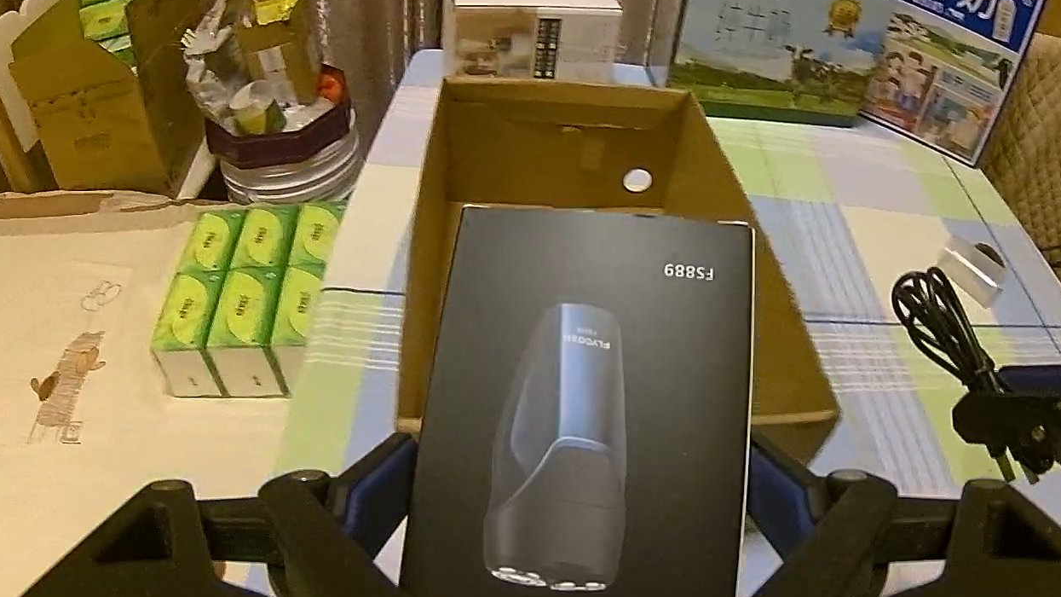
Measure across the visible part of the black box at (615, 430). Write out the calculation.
Physical size ≈ 7.5 cm
Edges: (424, 417), (748, 439)
Apparent size = √((748 − 424)² + (439 − 417)²) = 325 px
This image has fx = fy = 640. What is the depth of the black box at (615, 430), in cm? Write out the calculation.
Depth = focal length × physical size ÷ apparent size = 640 × 7.5 ÷ 325 = 14.8 cm
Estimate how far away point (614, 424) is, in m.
0.140
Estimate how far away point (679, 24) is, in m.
0.679
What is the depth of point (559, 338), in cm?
14.8
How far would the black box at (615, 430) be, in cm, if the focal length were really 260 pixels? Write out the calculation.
Depth = focal length × physical size ÷ apparent size = 260 × 7.5 ÷ 325 = 6.0 cm
